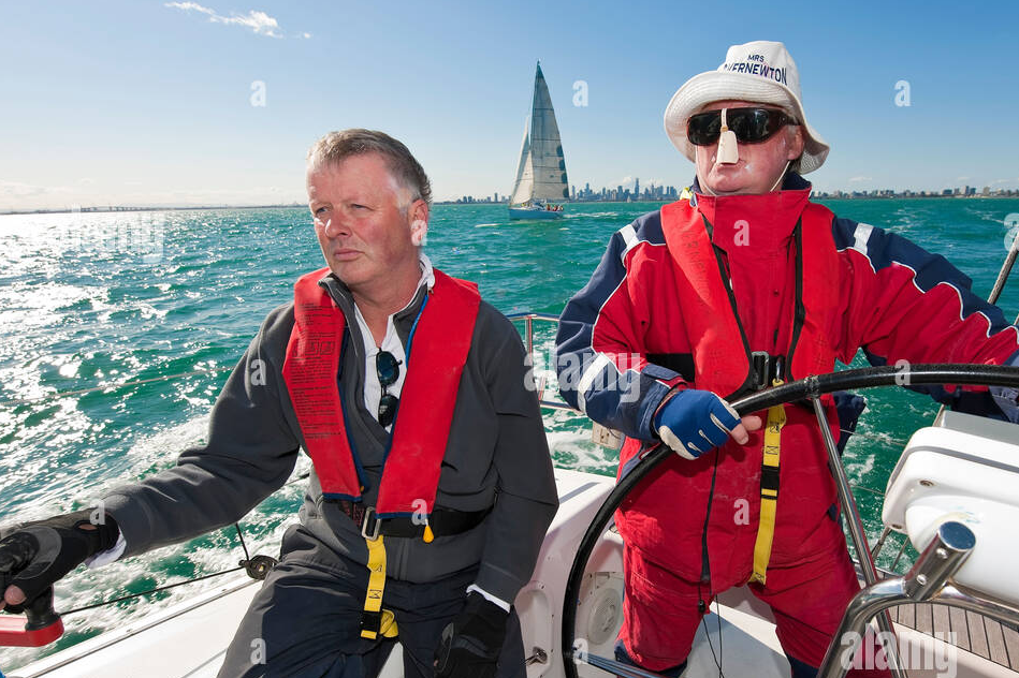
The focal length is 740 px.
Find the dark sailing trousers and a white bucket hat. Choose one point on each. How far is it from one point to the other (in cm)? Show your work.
Dark sailing trousers: pixel (339, 672), depth ≈ 137.0 cm
White bucket hat: pixel (747, 84), depth ≈ 138.3 cm
Gap in the image plane ≈ 133.6 cm
Depth gap = 138.3 − 137.0 = 1.3 cm
Total distance = √(gap in the image plane² + depth gap²) = √(133.6² + 1.3²) = 133.6 cm
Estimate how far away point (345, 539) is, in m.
1.450
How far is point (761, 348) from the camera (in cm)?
142.8
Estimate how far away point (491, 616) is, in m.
1.356
